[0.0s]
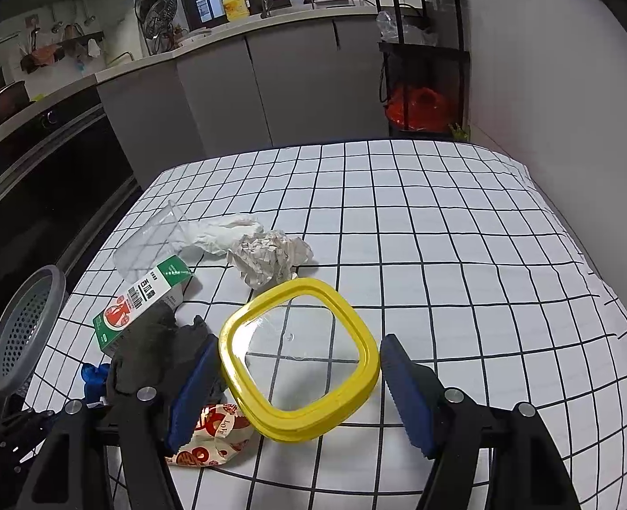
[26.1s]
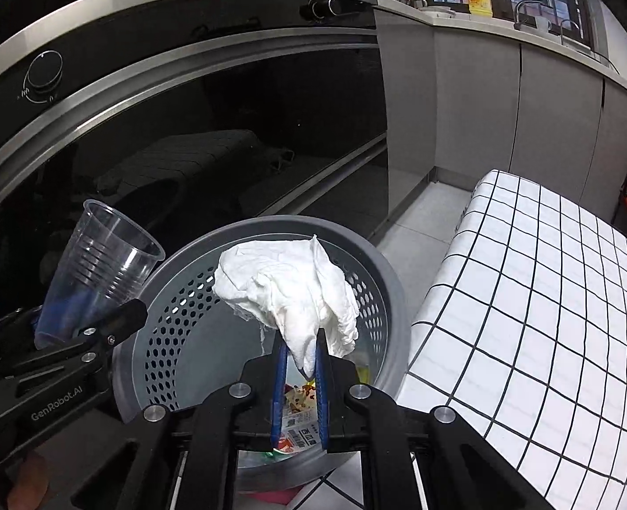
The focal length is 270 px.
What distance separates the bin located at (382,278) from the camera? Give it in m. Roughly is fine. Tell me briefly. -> 0.21 m.
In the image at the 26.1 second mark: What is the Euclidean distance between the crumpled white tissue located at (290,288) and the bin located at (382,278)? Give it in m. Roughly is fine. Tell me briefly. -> Close to 0.10 m.
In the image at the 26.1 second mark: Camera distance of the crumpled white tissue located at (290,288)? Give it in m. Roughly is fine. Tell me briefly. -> Approximately 0.14 m.
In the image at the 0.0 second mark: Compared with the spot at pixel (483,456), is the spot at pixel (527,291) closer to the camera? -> No
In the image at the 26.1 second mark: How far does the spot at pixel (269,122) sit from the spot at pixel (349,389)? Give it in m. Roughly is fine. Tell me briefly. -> I'd say 0.41 m.
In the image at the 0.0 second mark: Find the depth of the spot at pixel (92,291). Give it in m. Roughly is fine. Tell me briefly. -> Maybe 0.29 m.
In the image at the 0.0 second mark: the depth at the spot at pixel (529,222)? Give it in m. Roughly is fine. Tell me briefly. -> Somewhere near 0.26 m.
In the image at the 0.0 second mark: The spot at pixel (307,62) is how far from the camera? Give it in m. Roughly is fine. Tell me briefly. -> The spot at pixel (307,62) sits about 0.90 m away.
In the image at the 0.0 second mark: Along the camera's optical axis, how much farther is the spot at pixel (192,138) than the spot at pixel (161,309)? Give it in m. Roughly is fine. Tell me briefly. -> 0.91 m behind.
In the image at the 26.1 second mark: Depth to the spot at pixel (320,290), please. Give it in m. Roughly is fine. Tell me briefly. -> Estimated at 0.14 m.
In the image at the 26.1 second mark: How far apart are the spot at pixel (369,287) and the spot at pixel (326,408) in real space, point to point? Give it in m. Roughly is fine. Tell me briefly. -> Roughly 0.18 m.
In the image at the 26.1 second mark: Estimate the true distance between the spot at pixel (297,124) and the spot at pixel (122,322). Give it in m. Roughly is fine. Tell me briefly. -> 0.42 m
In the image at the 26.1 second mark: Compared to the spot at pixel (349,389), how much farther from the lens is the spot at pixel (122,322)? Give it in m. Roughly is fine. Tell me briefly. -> Roughly 0.04 m farther from the camera.
